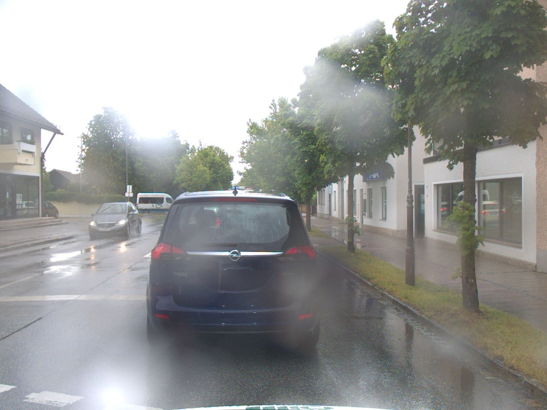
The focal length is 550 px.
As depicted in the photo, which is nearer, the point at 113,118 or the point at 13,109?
the point at 13,109

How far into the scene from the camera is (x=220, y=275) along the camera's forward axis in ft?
17.1

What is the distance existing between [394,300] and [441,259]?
249 inches

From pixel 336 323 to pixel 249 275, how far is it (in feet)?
2.98

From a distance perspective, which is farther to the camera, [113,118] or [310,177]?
[113,118]

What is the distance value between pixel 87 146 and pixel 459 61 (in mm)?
52512

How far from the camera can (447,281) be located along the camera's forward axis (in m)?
10.9

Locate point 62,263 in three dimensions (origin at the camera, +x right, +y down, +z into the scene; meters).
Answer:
(-5.51, 1.47, 14.28)

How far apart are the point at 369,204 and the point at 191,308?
91.7 ft

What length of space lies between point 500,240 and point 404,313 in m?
7.40

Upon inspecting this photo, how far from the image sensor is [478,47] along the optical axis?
5912mm

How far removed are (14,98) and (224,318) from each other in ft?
124

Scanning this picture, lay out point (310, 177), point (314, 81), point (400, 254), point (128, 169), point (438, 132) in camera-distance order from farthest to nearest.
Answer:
1. point (128, 169)
2. point (310, 177)
3. point (400, 254)
4. point (314, 81)
5. point (438, 132)

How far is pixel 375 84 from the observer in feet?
48.7

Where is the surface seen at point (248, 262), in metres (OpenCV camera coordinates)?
(-0.23, 0.51, 5.14)

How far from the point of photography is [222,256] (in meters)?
5.20

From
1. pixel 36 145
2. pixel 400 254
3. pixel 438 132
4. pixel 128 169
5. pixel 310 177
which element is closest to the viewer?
pixel 438 132

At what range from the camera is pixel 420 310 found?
7.87m

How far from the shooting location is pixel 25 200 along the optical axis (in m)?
37.2

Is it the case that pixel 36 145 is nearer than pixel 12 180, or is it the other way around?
pixel 12 180

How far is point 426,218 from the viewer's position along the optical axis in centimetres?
2051

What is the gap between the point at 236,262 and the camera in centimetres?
515

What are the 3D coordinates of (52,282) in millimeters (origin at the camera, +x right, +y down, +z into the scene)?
(-4402, 1461, 10892)
